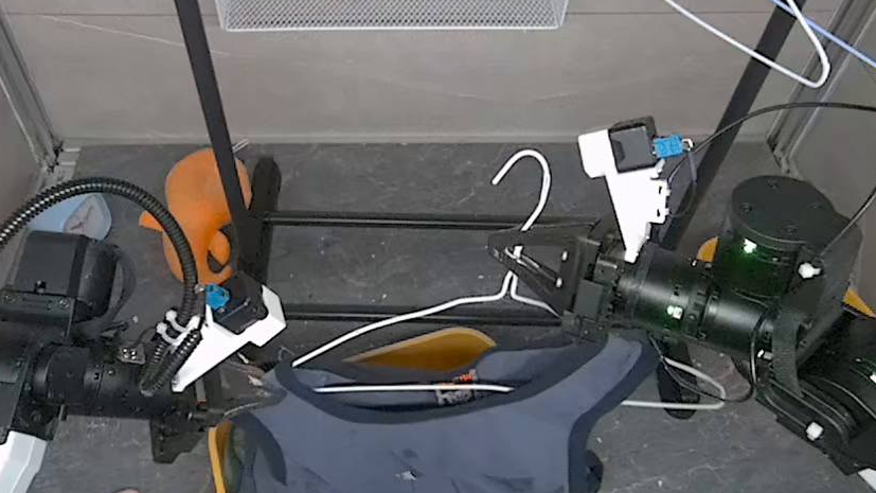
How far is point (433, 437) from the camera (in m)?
0.697
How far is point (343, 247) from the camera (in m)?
1.104
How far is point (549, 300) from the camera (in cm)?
55.7
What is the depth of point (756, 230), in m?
0.439
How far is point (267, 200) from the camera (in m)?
1.123
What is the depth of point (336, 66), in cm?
116.2
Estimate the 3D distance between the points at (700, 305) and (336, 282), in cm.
62.5
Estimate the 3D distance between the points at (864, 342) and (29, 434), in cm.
49.5
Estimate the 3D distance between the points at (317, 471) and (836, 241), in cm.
45.9
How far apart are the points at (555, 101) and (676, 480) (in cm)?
58.3
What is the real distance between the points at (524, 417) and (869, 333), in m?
0.284
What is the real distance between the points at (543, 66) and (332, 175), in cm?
36.2
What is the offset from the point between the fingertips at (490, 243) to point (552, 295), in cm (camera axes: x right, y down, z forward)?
4.0, 3.6, -2.9
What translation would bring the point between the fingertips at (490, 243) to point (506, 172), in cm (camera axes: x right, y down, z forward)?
0.6, -5.2, -3.7
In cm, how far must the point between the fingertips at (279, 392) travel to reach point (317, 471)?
10.3
